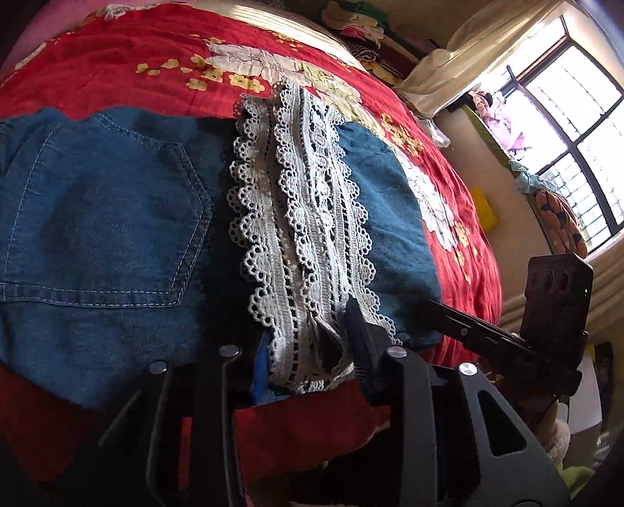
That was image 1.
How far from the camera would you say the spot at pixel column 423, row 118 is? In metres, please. 1.397 metres.
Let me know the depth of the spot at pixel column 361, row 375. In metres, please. 0.076 metres.
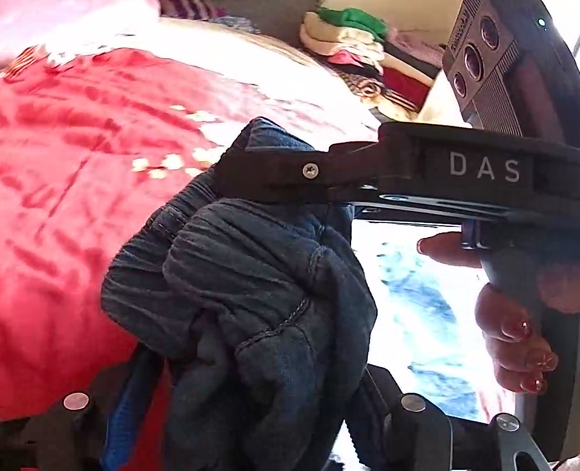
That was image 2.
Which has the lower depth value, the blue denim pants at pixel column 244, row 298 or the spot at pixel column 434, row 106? The blue denim pants at pixel column 244, row 298.
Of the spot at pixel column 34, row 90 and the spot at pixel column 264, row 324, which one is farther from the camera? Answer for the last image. The spot at pixel column 34, row 90.
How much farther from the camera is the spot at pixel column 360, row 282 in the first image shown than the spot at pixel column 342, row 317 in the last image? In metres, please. 0.051 metres.
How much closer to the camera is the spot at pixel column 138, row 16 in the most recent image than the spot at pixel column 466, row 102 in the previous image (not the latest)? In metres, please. 0.607 metres.
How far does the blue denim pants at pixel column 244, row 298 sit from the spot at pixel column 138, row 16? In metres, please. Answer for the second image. 1.016 metres.
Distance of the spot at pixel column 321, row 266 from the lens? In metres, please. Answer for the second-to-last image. 0.120 metres.
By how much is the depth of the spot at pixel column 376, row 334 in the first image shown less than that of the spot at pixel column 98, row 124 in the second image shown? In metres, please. 0.206 metres.
